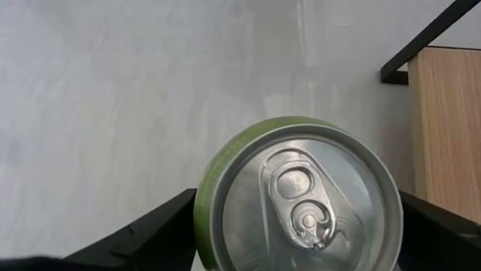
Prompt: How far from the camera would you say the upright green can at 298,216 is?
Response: Around 8.4 centimeters

